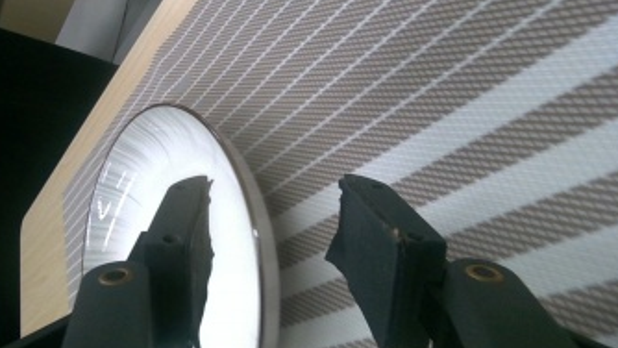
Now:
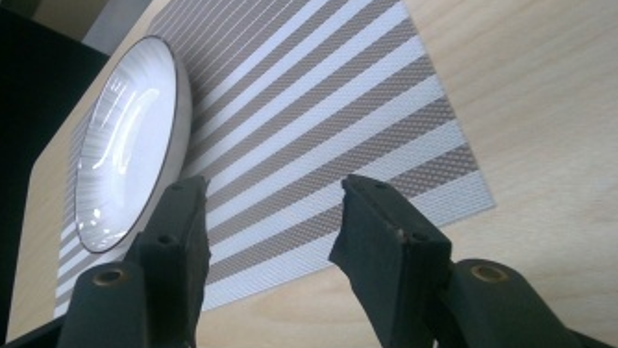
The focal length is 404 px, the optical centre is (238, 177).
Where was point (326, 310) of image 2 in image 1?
out of view
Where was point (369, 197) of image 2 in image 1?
on the gripper
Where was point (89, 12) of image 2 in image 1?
[60, 6]
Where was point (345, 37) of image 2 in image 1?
out of view
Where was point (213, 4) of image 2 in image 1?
[265, 44]
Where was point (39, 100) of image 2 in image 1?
[20, 115]
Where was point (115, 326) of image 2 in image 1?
on the gripper
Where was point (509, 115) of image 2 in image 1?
out of view
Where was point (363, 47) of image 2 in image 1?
out of view
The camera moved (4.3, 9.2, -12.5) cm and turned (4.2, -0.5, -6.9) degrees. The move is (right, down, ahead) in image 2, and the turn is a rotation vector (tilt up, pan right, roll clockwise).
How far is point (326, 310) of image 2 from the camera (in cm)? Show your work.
In image 1: out of view, so can't triangulate
Depth by eye ≈ 18.3 cm
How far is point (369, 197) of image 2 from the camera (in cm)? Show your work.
In image 1: it moves with the camera, so can't triangulate
Depth by eye ≈ 8.4 cm
